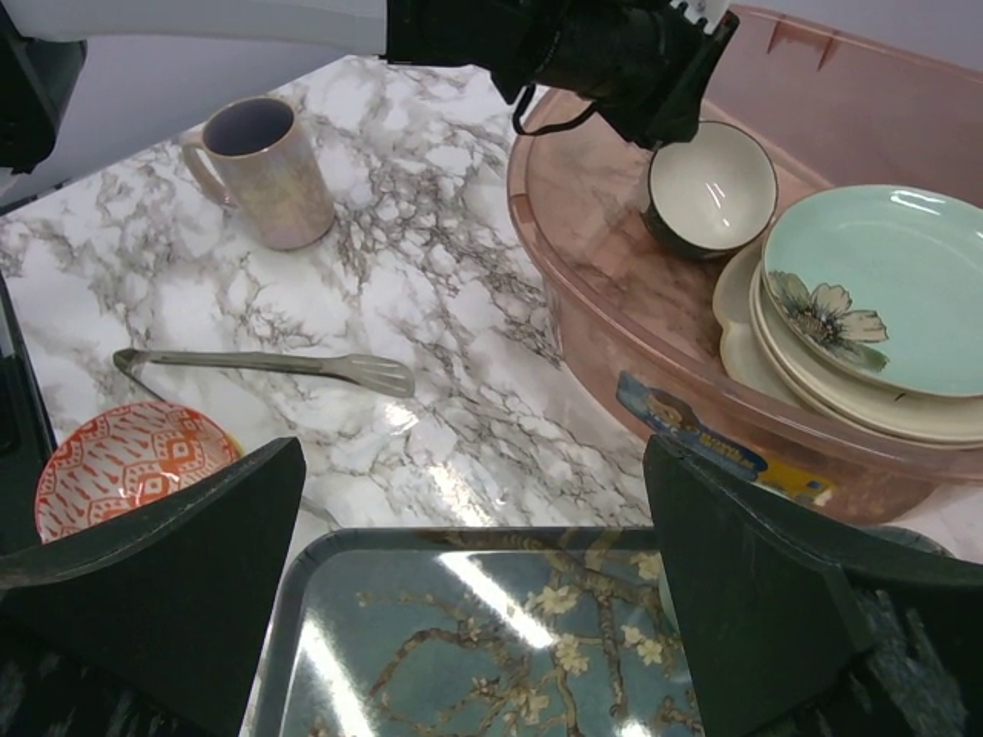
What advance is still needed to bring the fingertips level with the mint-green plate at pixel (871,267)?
26.2 cm
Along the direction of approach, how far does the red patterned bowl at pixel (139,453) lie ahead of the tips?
14.5 cm
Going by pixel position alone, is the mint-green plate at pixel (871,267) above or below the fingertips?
Above
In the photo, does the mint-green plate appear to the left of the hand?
No
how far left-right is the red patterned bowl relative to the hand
Left: 24.0 cm
